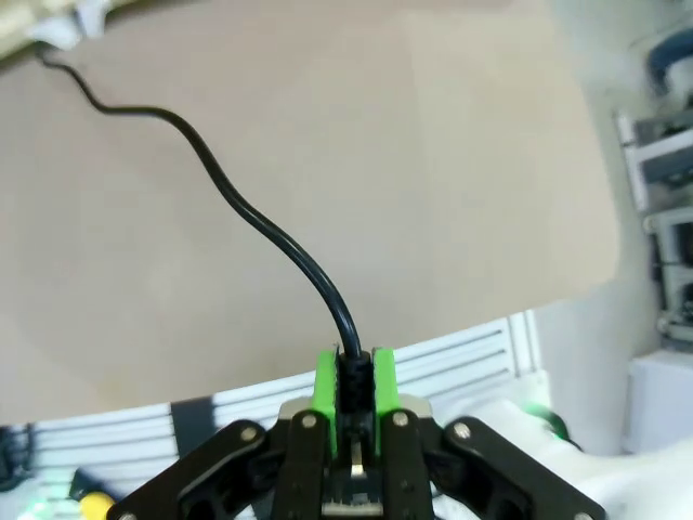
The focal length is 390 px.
Input: From where this photo was taken, how far away is pixel (x=166, y=138)? Roughly is fine.
Output: Approx. 332 mm
Input: How far is pixel (x=170, y=239) from me, looking through this camera? Roughly is fine.
Output: Approx. 332 mm
Input: depth from camera for pixel (x=559, y=323)
Roughly is fine.
Output: Approx. 1402 mm
Input: How far is pixel (x=369, y=80) from where the picture was taken? Roughly is fine.
Output: Approx. 365 mm
Input: Out of pixel (x=38, y=319) and pixel (x=558, y=228), which is closer in?
Output: Pixel (x=38, y=319)
Input: camera to pixel (x=514, y=246) distance pls
Roughly is fine.
Output: Approx. 387 mm
Input: How far is pixel (x=38, y=319) to pixel (x=559, y=323)? Roughly is fine.
Output: Approx. 1601 mm
Input: How far is pixel (x=369, y=80) to pixel (x=170, y=239)? Roughly is fine.
Output: Approx. 248 mm
